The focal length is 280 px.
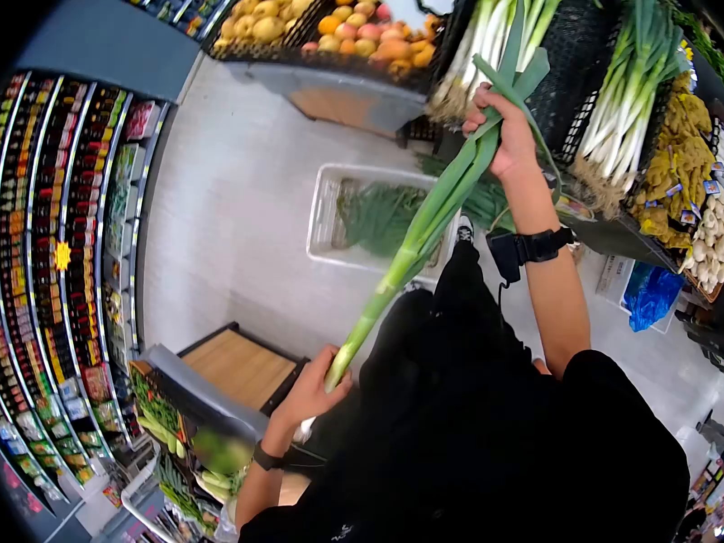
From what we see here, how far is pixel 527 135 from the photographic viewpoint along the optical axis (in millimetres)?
257

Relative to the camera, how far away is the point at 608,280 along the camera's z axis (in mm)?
1325

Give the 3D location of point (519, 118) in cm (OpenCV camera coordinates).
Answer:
(17.8, -18.1, 25.0)

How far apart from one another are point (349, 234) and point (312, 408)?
1.235 m

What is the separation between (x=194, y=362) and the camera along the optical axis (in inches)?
47.25

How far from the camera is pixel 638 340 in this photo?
1.330 m

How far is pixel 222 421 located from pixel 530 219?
47.19 inches

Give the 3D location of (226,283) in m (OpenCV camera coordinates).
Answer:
(-0.914, 0.072, 1.724)

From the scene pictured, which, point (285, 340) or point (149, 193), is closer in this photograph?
point (285, 340)

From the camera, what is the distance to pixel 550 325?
29.8cm

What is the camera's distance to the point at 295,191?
1.541 m

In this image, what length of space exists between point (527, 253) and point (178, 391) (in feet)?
4.229

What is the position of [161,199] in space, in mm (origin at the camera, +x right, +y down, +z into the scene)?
(-1620, -597, 1766)

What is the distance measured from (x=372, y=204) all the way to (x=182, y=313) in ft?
5.386

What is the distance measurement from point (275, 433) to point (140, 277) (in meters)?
2.426

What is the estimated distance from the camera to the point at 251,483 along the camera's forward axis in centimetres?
31.4

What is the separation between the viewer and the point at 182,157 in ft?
5.450

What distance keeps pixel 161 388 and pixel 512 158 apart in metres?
1.390

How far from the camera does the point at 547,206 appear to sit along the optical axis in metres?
0.278
